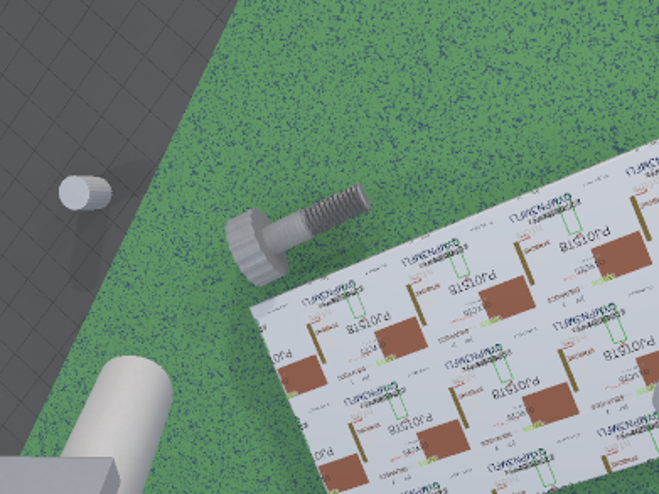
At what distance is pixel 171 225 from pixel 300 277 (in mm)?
80

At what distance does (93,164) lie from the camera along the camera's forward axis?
14.87 inches

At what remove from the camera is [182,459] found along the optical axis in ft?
1.247

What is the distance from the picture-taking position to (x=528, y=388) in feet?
1.023

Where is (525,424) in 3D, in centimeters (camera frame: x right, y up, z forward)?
(9.5, -8.6, 31.4)

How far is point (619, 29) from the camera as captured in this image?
312 mm

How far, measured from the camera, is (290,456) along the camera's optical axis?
14.39 inches

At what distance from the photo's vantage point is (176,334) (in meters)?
0.375

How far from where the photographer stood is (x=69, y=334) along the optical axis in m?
0.390

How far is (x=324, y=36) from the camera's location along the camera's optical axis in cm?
34.3

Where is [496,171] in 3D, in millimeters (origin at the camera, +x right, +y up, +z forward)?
(84, 38, 330)

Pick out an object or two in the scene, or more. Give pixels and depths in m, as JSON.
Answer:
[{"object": "cap", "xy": [85, 193], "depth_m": 0.356}, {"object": "box", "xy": [506, 348], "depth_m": 0.313}, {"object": "bolt", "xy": [270, 241], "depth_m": 0.330}]
